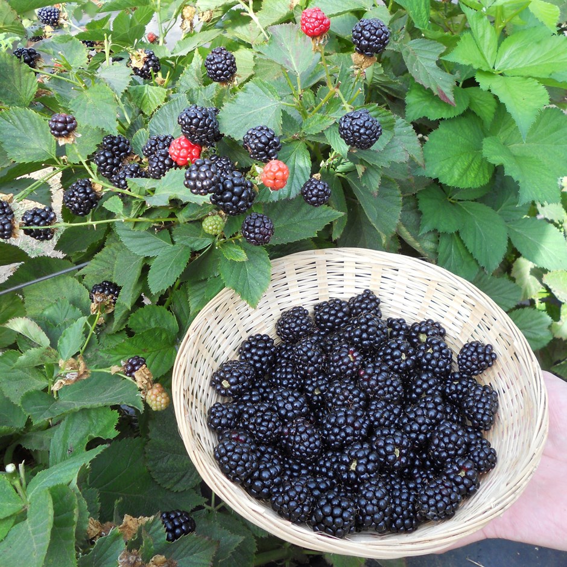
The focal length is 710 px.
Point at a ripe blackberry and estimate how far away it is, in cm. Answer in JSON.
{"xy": [373, 506], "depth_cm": 36.1}
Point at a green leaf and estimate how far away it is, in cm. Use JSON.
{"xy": [169, 454], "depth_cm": 42.4}
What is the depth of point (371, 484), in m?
0.372
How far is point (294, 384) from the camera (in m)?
0.428
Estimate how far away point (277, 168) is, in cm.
34.5
